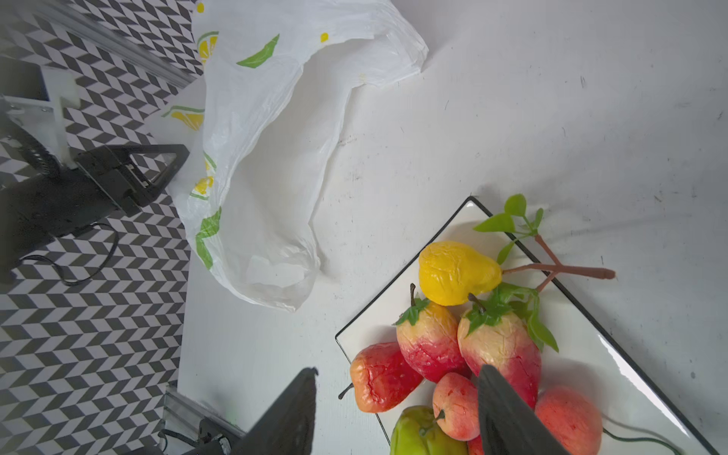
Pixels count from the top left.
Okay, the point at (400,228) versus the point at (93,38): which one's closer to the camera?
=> point at (400,228)
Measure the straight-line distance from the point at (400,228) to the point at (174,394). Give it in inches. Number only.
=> 25.5
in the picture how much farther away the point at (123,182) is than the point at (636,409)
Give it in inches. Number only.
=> 4.3
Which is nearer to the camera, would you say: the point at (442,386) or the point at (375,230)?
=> point at (442,386)
